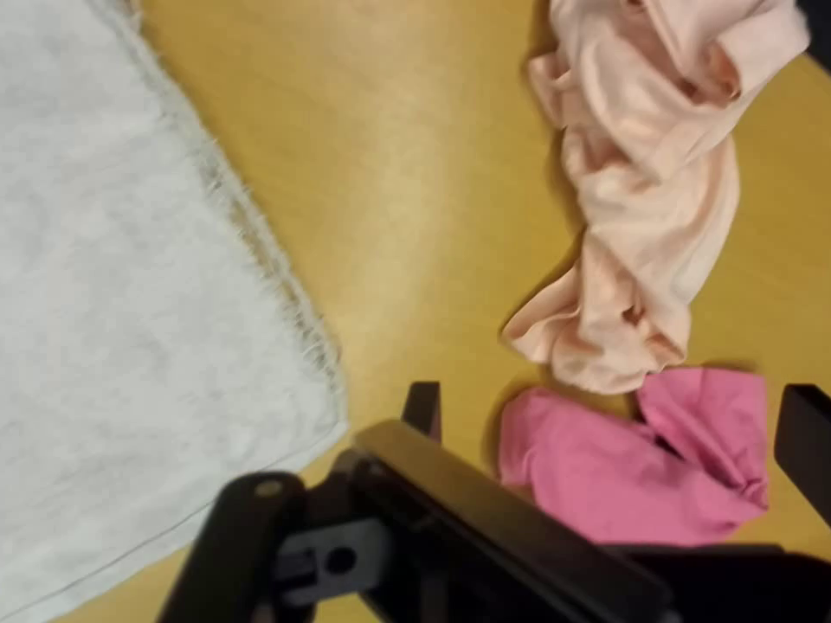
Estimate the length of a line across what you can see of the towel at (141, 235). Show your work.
True size ≈ 29.8 cm
Edges: (141, 35), (141, 568)
Apparent size = 568 − 35 = 533 px
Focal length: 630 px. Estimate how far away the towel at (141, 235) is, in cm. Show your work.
Distance = focal length × true size ÷ apparent size = 630 × 29.8 ÷ 533 = 35.2 cm
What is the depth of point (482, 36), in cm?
36.8
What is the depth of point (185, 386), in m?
0.361
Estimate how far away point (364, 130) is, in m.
0.351
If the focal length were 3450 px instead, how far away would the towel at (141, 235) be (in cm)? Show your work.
Distance = focal length × true size ÷ apparent size = 3450 × 29.8 ÷ 533 = 192.9 cm
